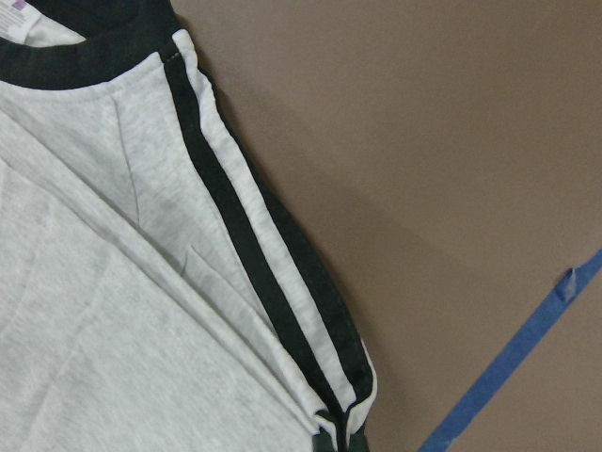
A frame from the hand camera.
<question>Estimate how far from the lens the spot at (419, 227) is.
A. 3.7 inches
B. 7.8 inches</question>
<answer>B.</answer>
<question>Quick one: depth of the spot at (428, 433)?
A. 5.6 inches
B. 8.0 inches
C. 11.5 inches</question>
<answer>B.</answer>
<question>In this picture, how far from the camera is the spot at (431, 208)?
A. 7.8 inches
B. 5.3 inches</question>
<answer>A.</answer>
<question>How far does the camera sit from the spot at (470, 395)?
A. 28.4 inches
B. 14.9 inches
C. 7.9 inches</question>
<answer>C.</answer>
